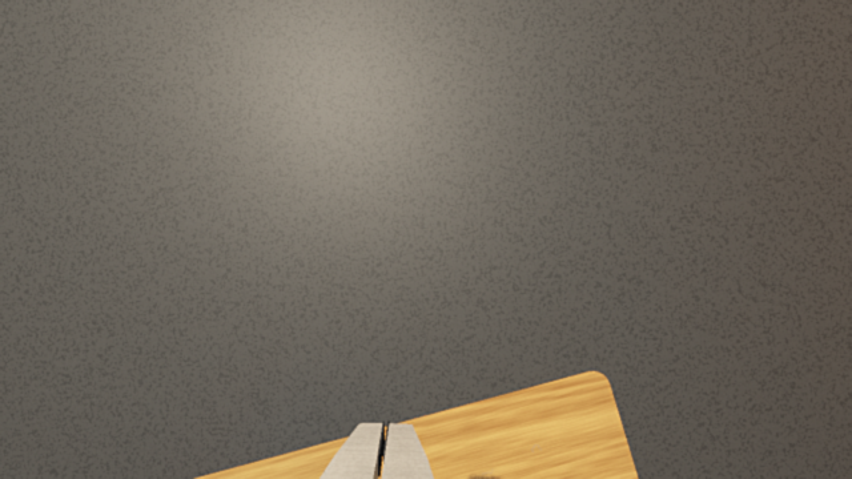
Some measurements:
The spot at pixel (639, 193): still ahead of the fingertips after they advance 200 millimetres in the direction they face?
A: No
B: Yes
A
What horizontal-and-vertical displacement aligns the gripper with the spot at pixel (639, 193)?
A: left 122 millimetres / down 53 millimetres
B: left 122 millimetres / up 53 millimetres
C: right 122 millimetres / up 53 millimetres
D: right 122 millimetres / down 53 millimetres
C
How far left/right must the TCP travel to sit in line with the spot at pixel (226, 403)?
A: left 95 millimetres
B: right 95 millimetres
A
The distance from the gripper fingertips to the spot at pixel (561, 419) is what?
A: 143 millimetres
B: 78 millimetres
A
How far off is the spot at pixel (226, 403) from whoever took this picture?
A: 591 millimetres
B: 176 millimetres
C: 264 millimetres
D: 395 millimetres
C
